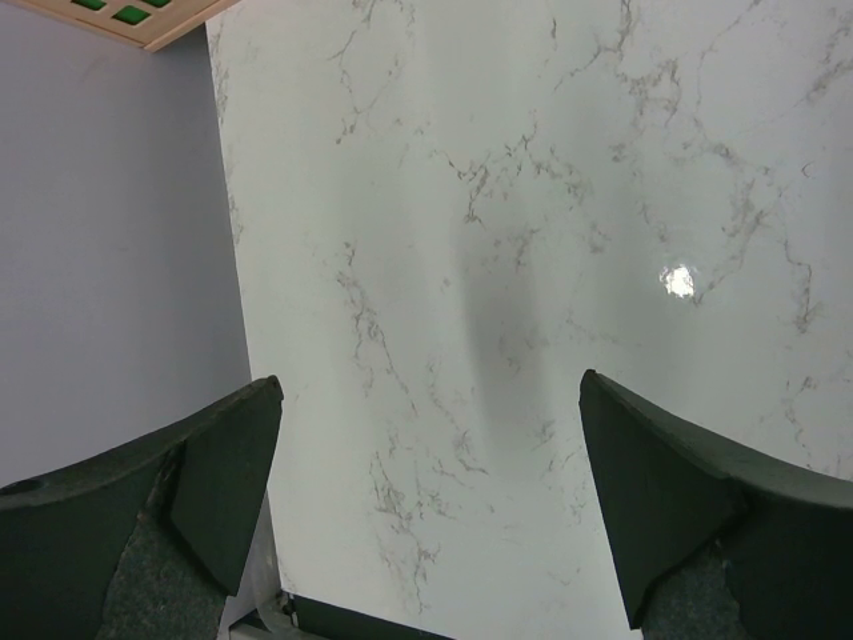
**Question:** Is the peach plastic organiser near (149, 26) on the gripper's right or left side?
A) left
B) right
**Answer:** A

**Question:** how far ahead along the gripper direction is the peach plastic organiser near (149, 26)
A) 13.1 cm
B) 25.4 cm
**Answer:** B

